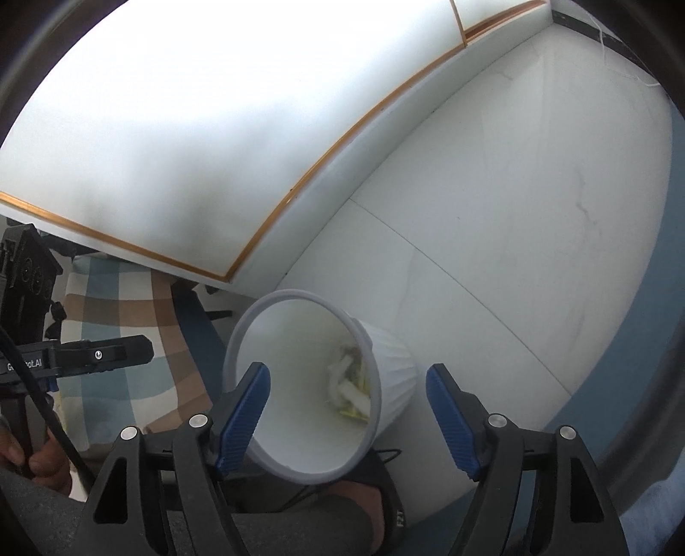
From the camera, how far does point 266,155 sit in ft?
1.17

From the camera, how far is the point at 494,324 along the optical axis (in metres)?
0.37

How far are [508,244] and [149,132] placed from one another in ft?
1.83

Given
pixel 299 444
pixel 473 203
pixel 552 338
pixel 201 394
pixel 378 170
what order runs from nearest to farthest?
1. pixel 201 394
2. pixel 299 444
3. pixel 552 338
4. pixel 473 203
5. pixel 378 170

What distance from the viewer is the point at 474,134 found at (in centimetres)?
43.3

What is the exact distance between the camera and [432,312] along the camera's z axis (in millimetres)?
419

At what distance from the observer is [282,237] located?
494mm

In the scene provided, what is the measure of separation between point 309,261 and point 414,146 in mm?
343

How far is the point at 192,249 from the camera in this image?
0.39 meters

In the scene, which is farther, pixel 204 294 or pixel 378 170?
pixel 204 294

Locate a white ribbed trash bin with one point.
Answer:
(392, 355)

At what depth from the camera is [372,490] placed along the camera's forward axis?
12.77 inches

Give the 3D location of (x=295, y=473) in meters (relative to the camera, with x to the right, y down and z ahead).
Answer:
(-0.052, 0.175, 0.217)

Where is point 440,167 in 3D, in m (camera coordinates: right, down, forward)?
(0.183, -0.259, 0.457)

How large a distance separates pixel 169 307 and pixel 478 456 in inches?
17.46

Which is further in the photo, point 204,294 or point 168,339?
point 204,294

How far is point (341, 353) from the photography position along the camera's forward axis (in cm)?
44.1

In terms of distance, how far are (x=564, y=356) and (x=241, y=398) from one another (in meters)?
0.44
